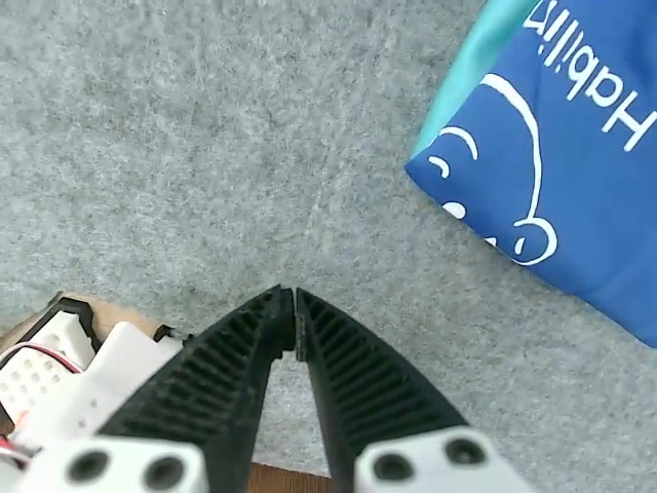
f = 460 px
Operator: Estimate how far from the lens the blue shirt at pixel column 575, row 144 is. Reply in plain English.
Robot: The blue shirt at pixel column 575, row 144 sits 19.5 centimetres from the camera.
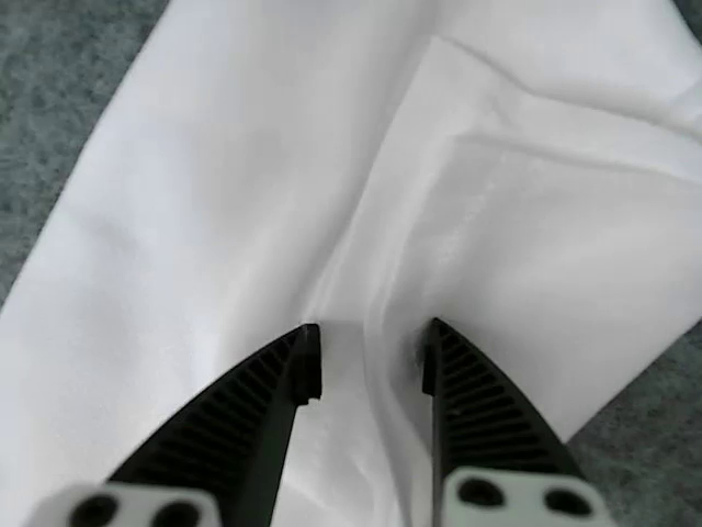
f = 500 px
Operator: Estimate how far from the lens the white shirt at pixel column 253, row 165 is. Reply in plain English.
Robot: The white shirt at pixel column 253, row 165 sits 13.2 centimetres from the camera.
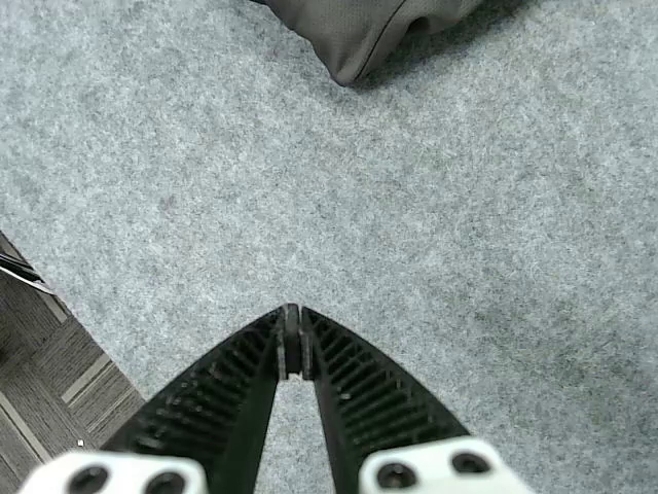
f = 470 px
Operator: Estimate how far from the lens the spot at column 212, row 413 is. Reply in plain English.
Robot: The spot at column 212, row 413 sits 9.3 centimetres from the camera.
